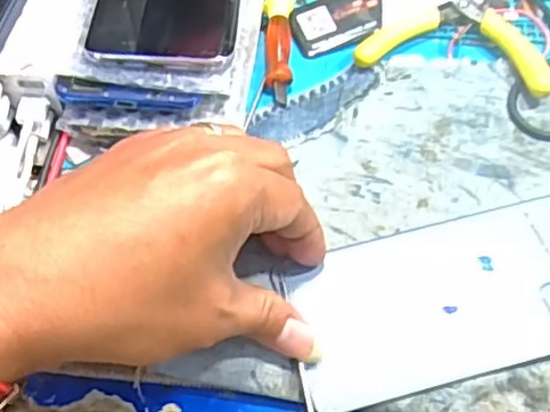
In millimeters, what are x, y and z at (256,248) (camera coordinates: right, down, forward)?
(-9, 20, 313)

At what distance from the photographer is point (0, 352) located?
0.656 ft

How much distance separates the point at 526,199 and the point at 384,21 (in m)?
0.128

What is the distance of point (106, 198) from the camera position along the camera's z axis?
229mm

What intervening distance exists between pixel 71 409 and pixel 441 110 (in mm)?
234

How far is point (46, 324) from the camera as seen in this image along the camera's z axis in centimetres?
20.6

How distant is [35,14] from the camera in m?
0.349

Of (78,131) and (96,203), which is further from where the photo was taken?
(78,131)

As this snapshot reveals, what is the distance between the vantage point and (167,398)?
29.0cm

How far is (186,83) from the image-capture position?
326 mm

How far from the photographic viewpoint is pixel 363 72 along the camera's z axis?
37.2cm

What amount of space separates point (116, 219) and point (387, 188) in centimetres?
15.8

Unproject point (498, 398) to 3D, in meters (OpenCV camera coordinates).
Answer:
(0.090, 0.078, 0.283)

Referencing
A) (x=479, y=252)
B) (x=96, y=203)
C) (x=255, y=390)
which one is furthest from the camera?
(x=479, y=252)

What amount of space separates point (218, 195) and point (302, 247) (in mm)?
73

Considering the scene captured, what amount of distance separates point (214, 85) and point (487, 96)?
146mm

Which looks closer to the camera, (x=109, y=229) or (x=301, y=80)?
(x=109, y=229)

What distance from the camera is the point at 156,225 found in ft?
0.746

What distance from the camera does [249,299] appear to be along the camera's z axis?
10.69 inches

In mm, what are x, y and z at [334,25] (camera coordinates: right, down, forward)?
(33, -102, 388)

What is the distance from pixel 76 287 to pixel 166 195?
0.145 ft

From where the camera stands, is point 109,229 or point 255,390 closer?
point 109,229

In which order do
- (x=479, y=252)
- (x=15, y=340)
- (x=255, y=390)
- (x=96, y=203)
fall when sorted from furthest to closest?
(x=479, y=252)
(x=255, y=390)
(x=96, y=203)
(x=15, y=340)
